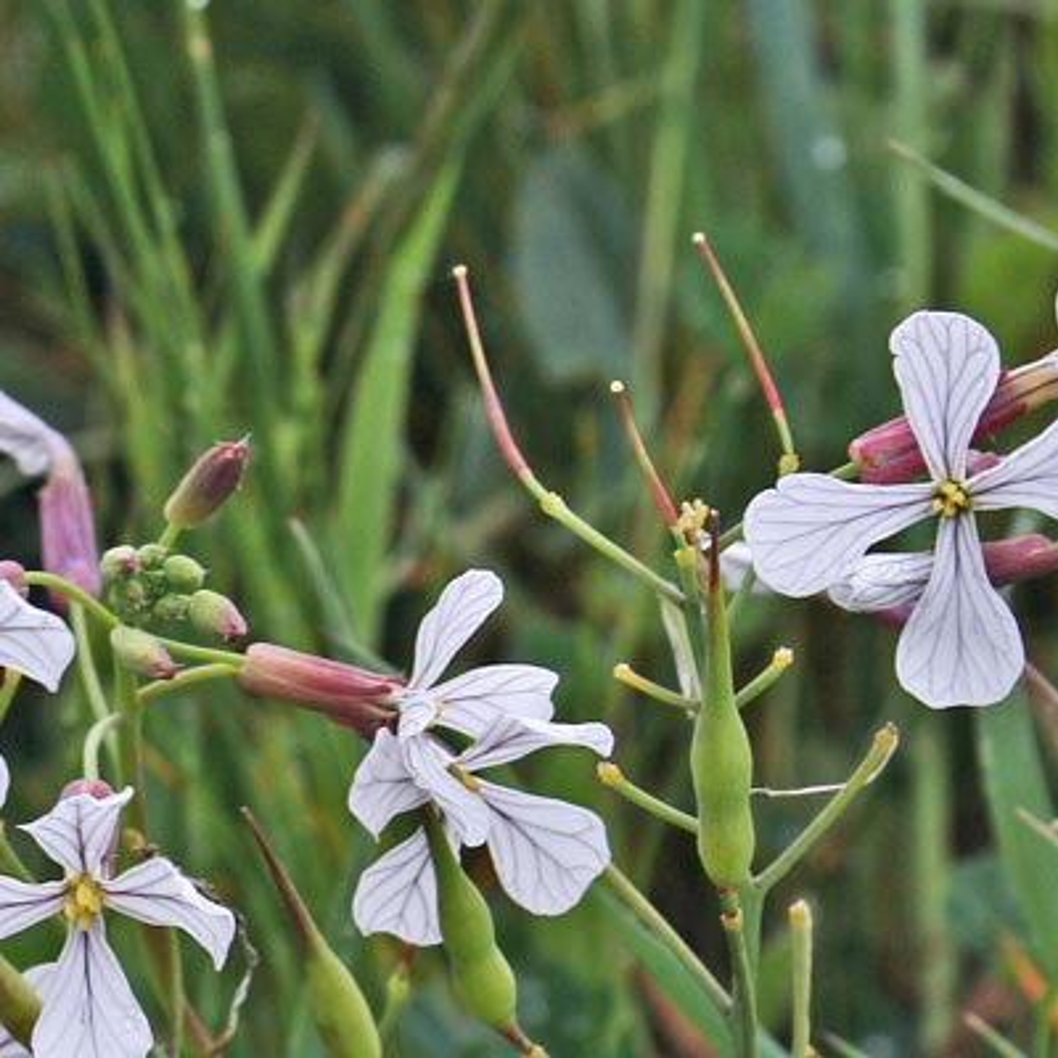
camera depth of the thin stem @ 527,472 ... 24.1 centimeters
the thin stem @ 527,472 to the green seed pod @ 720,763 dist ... 2.5 centimeters
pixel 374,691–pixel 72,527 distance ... 4.1 centimeters
